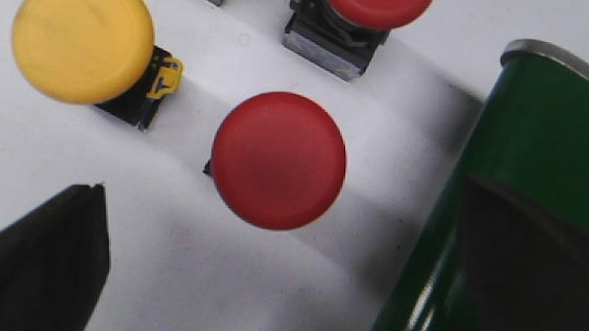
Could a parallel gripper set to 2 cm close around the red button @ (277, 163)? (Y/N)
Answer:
N
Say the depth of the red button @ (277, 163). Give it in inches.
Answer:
About 5.8 in
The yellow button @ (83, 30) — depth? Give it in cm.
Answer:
About 14.8 cm
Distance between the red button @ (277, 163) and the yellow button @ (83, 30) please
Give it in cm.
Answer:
About 6.5 cm
